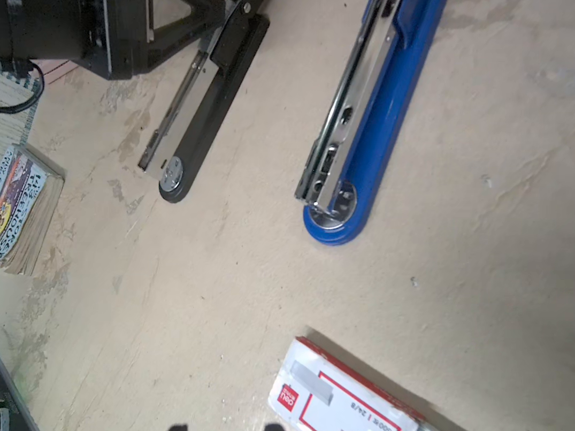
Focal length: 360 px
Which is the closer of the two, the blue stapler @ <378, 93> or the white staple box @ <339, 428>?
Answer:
The nearer one is the white staple box.
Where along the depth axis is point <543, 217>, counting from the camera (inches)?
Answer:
I'd estimate 6.7 in.
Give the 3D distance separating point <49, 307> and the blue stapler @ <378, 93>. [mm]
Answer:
Looks like 397 mm.
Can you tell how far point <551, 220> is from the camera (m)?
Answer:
Roughly 0.168 m from the viewpoint.
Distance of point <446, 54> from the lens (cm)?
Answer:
Point <446, 54> sits about 21.0 cm away.
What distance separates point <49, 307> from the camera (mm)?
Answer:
Roughly 374 mm from the viewpoint.
